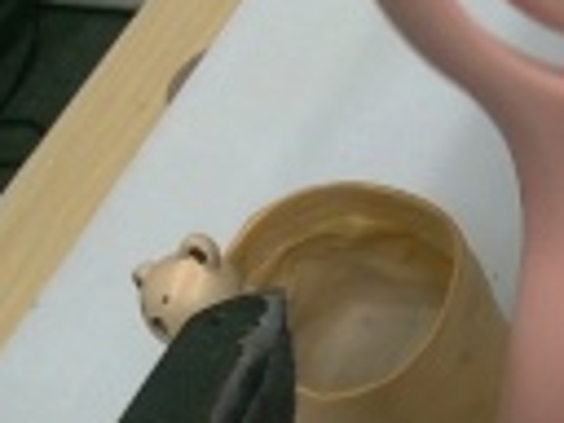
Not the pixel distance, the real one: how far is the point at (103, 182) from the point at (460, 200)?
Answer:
~0.207 m
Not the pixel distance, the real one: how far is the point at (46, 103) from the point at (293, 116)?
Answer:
~1.535 m
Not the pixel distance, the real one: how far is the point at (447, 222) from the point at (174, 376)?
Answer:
~0.171 m
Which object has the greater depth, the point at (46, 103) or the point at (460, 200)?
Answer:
the point at (46, 103)
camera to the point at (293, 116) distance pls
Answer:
~0.430 m
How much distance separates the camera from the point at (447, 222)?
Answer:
~0.250 m
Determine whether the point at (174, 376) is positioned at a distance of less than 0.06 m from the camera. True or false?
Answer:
false
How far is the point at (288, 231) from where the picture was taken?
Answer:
~0.285 m
